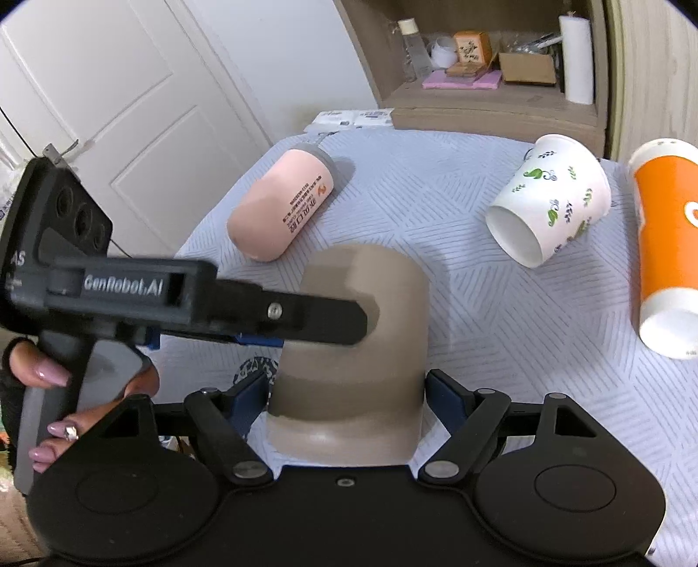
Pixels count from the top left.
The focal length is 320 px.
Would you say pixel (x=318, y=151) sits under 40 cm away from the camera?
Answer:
Yes.
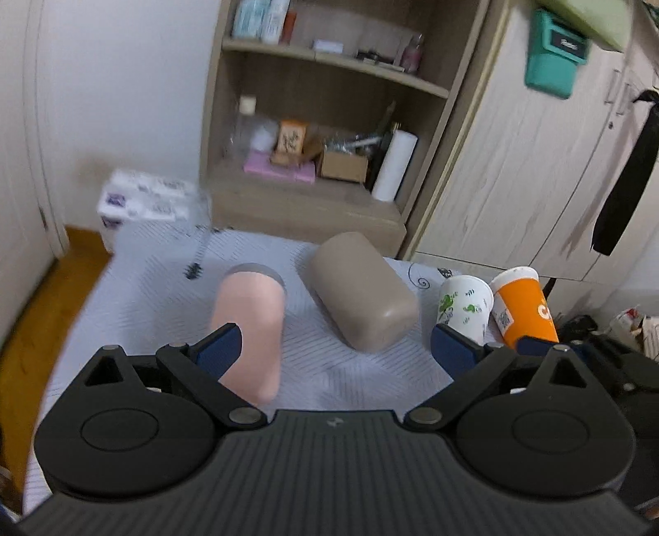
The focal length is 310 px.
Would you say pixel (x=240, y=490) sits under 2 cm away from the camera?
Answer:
No.
